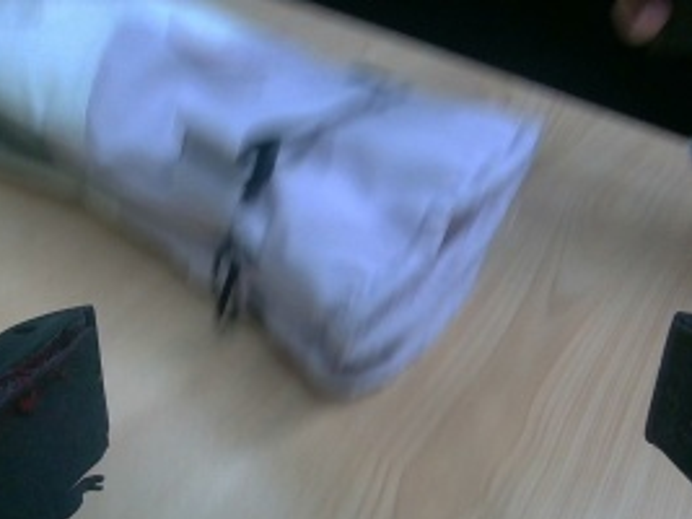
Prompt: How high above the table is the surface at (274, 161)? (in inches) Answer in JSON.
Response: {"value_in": 2.0}

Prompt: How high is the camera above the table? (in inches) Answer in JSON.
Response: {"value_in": 5.7}

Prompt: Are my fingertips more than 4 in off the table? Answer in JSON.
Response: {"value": false}

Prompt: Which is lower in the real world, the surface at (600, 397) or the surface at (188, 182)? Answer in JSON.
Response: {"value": "surface at (600, 397)"}

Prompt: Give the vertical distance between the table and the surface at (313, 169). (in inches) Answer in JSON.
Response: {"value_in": 1.9}

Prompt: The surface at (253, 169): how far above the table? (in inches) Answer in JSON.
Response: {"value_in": 1.9}

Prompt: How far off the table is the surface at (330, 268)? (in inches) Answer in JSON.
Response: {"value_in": 1.6}

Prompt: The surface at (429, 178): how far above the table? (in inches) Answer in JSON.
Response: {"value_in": 2.1}

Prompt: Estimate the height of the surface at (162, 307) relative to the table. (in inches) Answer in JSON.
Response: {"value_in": 0.0}

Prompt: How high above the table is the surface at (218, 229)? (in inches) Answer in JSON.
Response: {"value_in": 1.1}

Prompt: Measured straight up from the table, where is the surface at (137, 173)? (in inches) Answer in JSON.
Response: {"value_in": 1.2}

